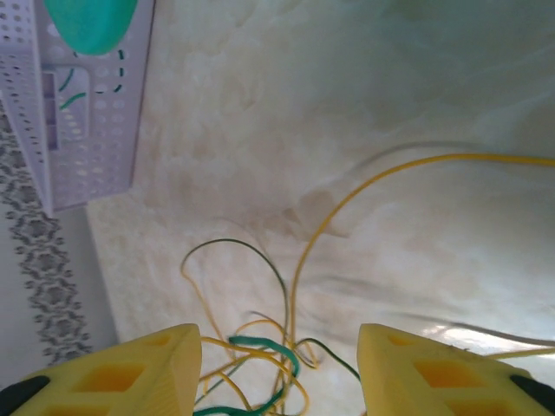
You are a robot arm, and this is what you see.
The photo places point column 112, row 155 at a depth of 33.0 centimeters.
From the viewpoint of this photo, point column 16, row 317 is 55.0 centimeters away.
Point column 197, row 271 sits deeper in the scene than point column 529, row 54, by 19.9 centimeters.
The photo places point column 479, row 283 at a depth of 12.5 centimeters.
The camera sees point column 337, row 237 at a depth of 17.2 centimeters.
Taking depth into account, point column 112, row 155 and point column 16, row 317 are 41.4 centimeters apart.
